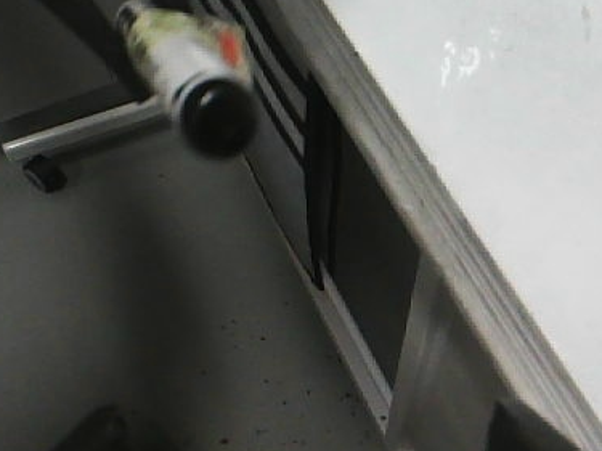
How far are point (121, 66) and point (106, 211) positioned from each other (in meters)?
1.126

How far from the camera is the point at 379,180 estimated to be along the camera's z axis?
29.5 cm

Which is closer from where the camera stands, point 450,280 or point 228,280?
point 450,280

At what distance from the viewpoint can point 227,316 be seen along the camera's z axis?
3.931ft

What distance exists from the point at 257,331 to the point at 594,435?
0.969 m

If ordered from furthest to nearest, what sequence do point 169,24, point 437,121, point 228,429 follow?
point 228,429 > point 437,121 > point 169,24

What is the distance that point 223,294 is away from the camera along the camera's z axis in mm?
1218

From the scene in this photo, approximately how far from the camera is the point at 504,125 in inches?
10.51

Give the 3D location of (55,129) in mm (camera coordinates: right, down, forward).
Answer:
(-400, -157, 1300)

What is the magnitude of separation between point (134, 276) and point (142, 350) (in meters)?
0.128

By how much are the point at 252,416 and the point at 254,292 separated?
0.645 feet

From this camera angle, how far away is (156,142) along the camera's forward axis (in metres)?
1.379

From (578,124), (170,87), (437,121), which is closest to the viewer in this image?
(170,87)

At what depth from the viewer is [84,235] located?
1.290 meters

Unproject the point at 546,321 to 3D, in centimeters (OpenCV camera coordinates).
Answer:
(7.8, 3.0, 24.7)

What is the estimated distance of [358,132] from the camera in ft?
1.000

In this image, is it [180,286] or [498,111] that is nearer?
[498,111]

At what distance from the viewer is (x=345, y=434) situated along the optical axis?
1092 millimetres

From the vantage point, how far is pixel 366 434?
109.0cm

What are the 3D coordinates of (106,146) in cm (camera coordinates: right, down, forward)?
(-33.7, -13.6, 138.0)

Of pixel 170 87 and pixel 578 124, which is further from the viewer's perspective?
pixel 578 124

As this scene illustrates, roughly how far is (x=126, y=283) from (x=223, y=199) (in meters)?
0.211

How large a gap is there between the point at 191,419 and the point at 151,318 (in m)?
0.176
